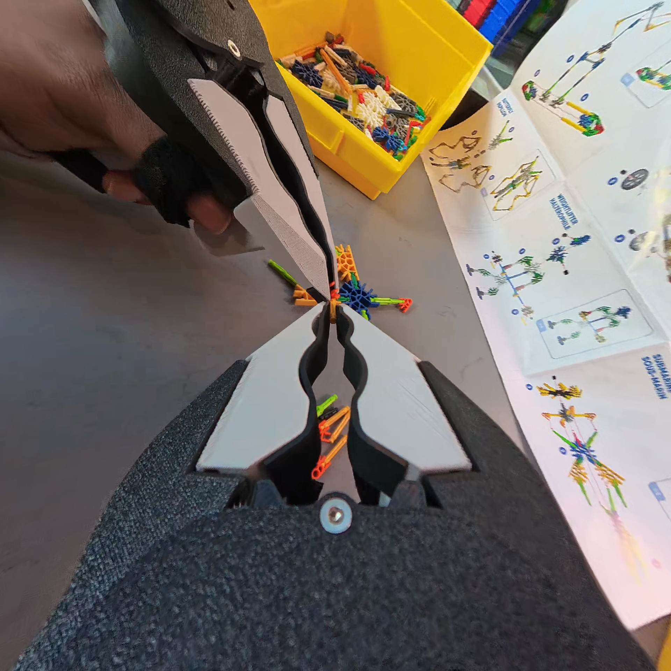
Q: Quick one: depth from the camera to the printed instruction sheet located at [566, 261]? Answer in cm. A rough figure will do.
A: 29 cm
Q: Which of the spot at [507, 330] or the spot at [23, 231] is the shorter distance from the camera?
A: the spot at [23, 231]
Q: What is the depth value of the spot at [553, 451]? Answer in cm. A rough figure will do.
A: 25 cm
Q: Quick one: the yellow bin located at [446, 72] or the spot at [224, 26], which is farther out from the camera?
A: the yellow bin located at [446, 72]
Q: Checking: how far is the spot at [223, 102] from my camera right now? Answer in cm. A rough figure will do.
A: 11 cm
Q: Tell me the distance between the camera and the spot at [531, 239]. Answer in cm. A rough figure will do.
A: 32 cm
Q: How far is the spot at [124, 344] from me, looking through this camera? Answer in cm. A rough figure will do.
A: 16 cm
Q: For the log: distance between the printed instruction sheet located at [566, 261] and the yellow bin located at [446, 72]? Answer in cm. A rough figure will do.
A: 32 cm
